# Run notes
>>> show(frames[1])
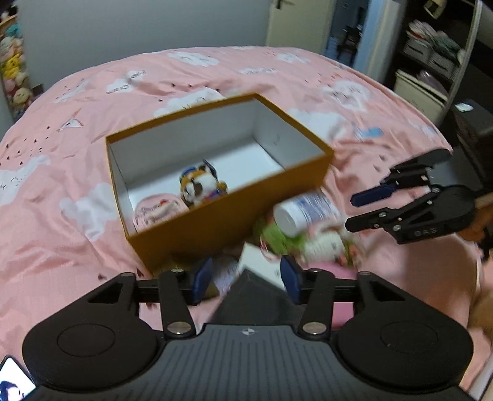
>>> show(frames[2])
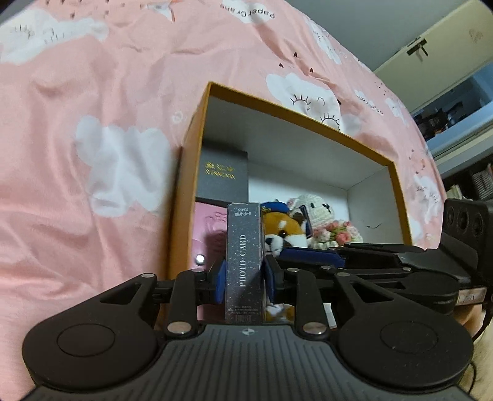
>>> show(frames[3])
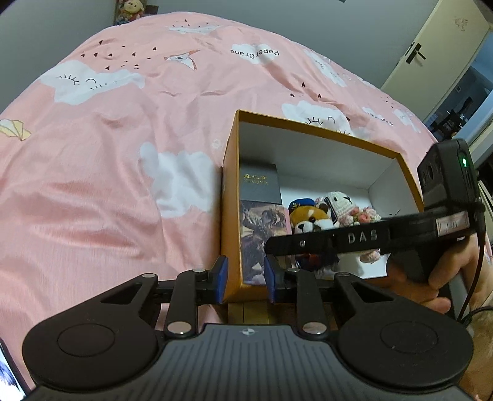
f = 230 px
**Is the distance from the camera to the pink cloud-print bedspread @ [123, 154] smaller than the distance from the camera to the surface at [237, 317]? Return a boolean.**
False

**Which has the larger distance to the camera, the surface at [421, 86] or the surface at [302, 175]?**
Farther: the surface at [421, 86]

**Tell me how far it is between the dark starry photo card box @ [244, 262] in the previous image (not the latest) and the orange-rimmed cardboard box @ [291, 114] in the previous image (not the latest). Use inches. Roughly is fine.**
7 inches

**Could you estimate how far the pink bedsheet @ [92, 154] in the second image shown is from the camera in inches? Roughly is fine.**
Close to 7 inches.

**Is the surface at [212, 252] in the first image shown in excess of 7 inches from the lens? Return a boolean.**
True

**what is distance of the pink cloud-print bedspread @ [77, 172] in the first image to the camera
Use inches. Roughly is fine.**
It's roughly 15 inches from the lens.

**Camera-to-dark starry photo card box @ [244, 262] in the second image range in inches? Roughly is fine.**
The dark starry photo card box @ [244, 262] in the second image sits about 5 inches away.

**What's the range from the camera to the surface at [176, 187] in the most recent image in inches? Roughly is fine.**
That's 12 inches.

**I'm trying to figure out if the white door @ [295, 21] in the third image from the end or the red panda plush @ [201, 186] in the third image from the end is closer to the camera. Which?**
The red panda plush.

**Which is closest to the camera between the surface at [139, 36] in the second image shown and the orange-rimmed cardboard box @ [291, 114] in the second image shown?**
The orange-rimmed cardboard box @ [291, 114] in the second image shown is nearer.

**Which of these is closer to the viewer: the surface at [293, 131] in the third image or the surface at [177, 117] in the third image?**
The surface at [293, 131] in the third image is closest.

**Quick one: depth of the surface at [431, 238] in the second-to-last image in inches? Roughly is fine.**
19 inches or so.

